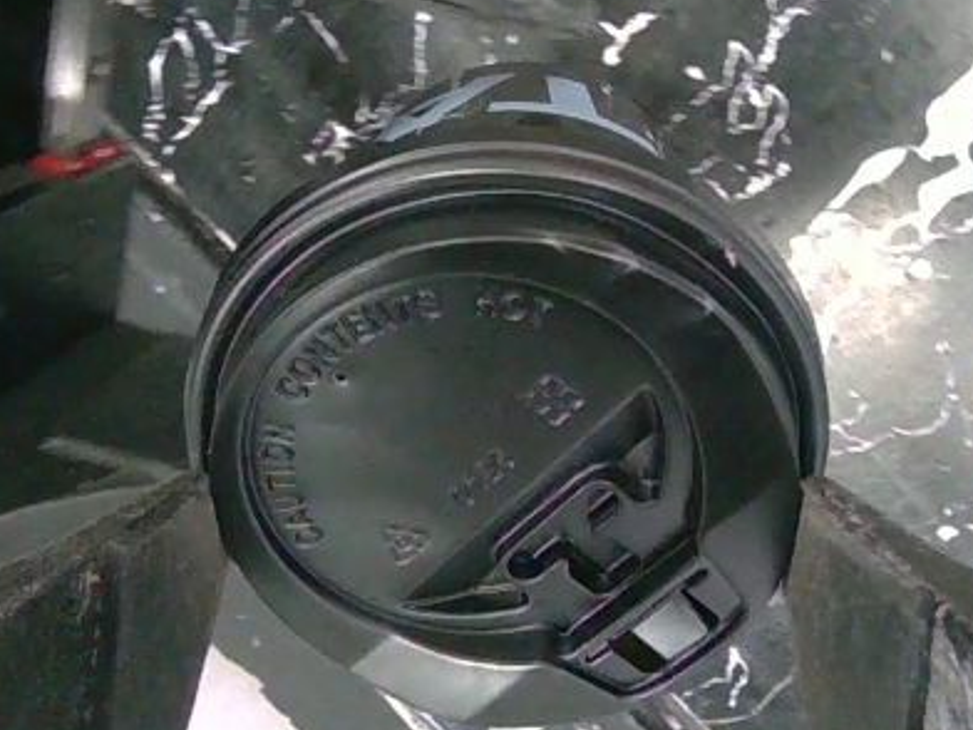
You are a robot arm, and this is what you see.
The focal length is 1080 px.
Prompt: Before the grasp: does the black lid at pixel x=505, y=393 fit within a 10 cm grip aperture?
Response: yes

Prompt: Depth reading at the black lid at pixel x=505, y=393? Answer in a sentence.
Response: The camera is separated from the black lid at pixel x=505, y=393 by 13.5 cm.

